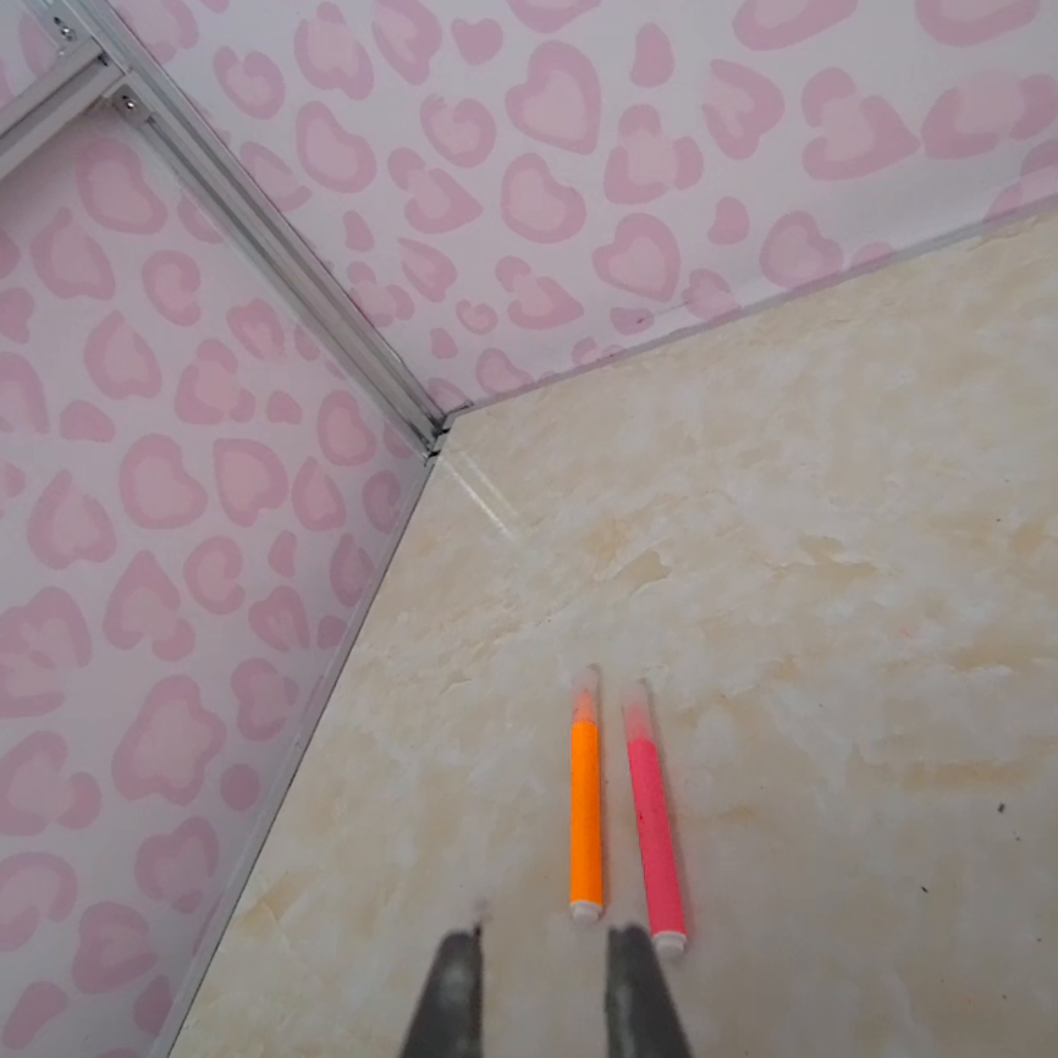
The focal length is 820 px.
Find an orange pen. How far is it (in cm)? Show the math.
Position in the image: (587, 866)
Endpoints: (587, 670), (587, 921)
Apparent size = 921 - 670 = 251 px
Real size ~ 13.4 cm
Depth = focal length * real size / apparent size = 820 * 13.4 / 251 = 43.8 cm
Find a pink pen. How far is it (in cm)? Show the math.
Position in the image: (660, 861)
Endpoints: (634, 686), (672, 957)
Apparent size = sqrt((672 - 634)**2 + (957 - 686)**2) = 274 px
Real size ~ 12.9 cm
Depth = focal length * real size / apparent size = 820 * 12.9 / 274 = 38.6 cm
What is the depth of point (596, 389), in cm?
68.7
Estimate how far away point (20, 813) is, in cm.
54.1
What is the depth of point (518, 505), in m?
0.649
